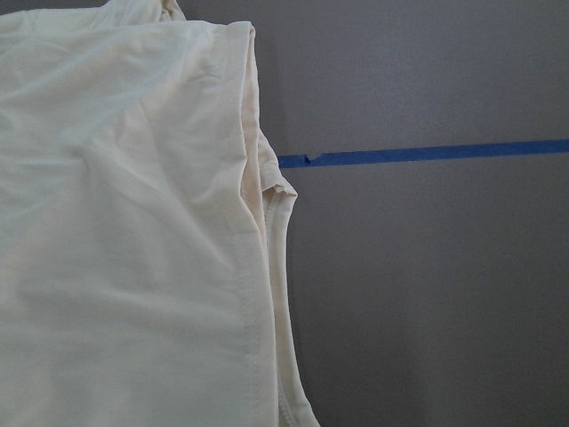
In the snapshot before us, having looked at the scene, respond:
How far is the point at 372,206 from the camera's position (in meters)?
0.28

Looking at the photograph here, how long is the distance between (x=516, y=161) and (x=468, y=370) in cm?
14.5

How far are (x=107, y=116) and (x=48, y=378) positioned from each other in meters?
0.18

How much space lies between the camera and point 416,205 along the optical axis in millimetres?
280

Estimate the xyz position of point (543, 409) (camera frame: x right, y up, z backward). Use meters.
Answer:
(0.148, -0.113, -0.235)

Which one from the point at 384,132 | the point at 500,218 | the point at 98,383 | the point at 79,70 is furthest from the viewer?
the point at 79,70

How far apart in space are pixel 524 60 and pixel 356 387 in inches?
10.55

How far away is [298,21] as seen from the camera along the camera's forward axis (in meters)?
0.34

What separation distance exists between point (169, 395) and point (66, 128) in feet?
0.66

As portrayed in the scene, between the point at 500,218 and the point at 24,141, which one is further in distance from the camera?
the point at 24,141

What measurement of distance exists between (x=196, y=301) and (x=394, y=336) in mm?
125

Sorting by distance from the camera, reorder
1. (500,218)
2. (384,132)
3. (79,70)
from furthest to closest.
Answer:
(79,70), (384,132), (500,218)

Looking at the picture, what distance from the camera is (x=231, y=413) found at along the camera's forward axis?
0.24 metres

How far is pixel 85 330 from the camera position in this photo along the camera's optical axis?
25.5 cm

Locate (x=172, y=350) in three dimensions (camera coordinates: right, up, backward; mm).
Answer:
(-69, -85, -252)

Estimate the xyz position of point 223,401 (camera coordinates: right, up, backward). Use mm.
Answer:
(-37, -112, -242)

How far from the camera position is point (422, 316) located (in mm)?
257

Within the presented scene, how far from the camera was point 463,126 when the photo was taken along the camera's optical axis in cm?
29.6

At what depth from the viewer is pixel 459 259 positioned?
0.27 metres

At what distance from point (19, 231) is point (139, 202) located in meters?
0.08

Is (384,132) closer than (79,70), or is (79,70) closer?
(384,132)

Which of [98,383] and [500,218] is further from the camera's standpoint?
[500,218]

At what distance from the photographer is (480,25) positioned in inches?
12.75
